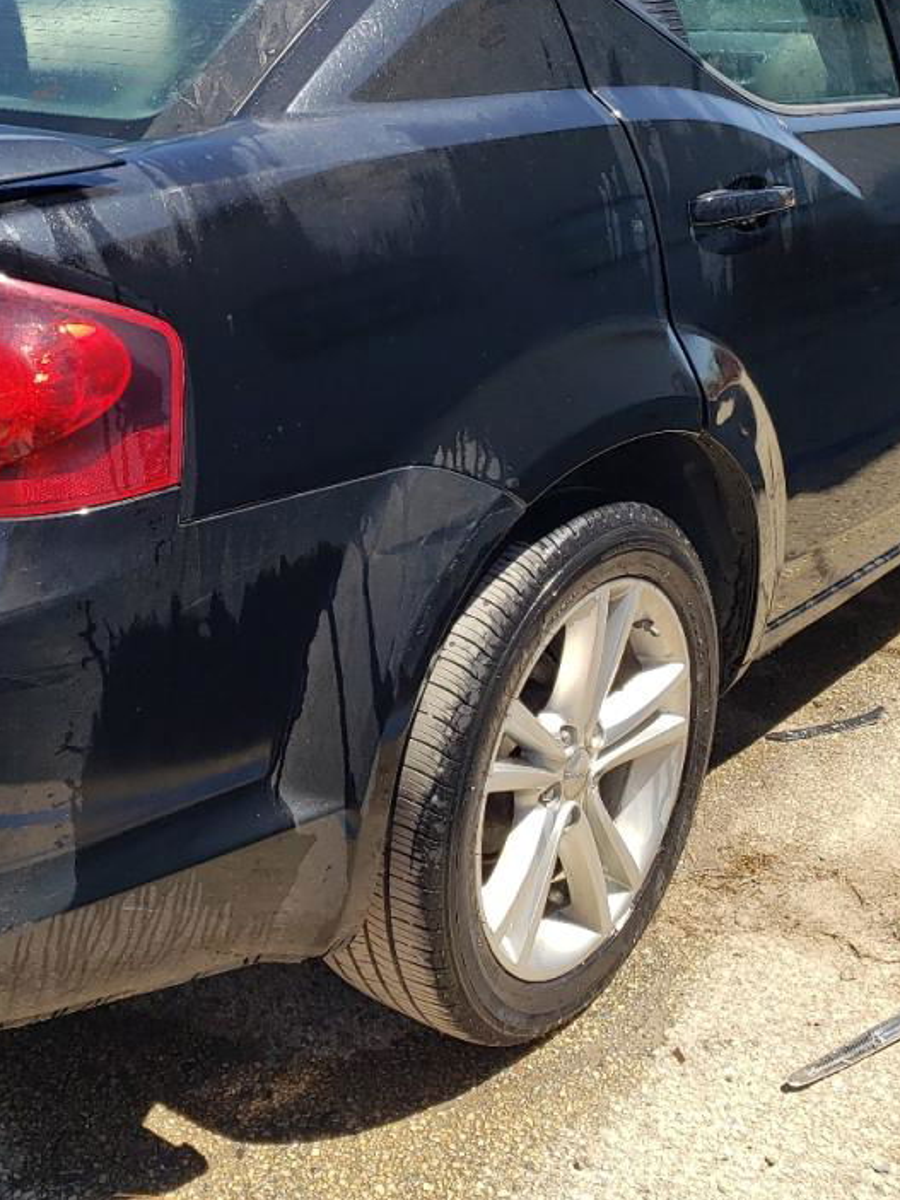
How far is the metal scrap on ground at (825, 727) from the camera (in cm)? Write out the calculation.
Edge pixels: (767, 740), (886, 712)
Real span: about 24.2 cm
Apparent span = sqrt((886 - 767)^2 + (740 - 712)^2) = 122 px
Focal length: about 1680 px
Depth = focal length * real span / apparent span = 1680 * 24.2 / 122 = 333.2 cm
